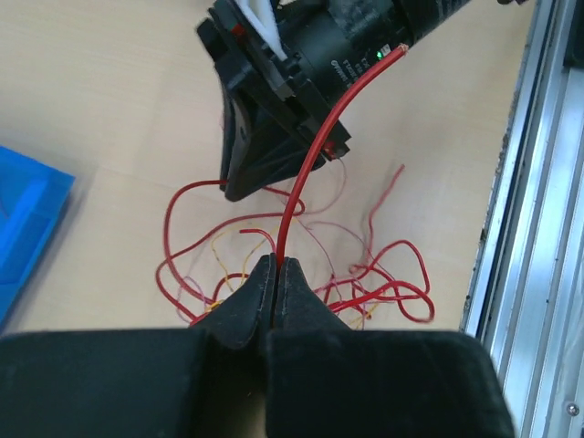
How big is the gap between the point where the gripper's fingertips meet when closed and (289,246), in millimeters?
192

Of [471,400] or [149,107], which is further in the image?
[149,107]

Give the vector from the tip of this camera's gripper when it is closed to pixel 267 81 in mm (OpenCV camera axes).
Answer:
(-7, -87, 28)

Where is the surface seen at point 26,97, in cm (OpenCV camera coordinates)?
(-28.5, -13.5, 37.5)

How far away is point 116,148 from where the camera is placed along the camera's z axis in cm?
36.3

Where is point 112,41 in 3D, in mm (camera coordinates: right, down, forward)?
(-196, -196, 380)

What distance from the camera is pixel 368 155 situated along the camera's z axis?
0.351 metres

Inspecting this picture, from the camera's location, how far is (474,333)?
327 mm

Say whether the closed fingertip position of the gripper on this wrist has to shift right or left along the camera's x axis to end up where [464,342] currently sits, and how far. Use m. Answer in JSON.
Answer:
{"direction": "right", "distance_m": 0.022}

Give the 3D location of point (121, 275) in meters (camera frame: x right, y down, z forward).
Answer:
(-0.167, 0.049, 0.344)

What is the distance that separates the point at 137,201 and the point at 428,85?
1.032 ft

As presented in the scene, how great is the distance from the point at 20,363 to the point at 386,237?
12.87 inches

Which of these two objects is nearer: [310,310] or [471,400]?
[471,400]

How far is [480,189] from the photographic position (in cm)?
34.2

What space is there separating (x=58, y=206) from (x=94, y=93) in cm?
12.8

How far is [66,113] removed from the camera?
370 millimetres

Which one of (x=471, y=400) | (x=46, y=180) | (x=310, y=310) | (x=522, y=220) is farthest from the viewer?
(x=522, y=220)

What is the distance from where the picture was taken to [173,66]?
1.223 ft

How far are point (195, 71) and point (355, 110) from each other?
0.171 meters

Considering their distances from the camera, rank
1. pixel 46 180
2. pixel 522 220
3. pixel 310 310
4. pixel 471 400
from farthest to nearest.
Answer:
pixel 522 220 > pixel 46 180 > pixel 310 310 > pixel 471 400

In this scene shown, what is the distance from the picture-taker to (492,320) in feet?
1.070

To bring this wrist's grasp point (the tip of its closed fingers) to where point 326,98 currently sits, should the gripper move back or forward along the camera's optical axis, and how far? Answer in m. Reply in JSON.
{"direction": "forward", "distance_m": 0.040}

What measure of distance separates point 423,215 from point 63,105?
0.386 meters

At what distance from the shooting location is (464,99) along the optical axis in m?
0.355

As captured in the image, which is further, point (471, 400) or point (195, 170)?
point (195, 170)

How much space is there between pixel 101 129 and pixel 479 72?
391 mm

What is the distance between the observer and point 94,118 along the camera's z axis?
0.368m
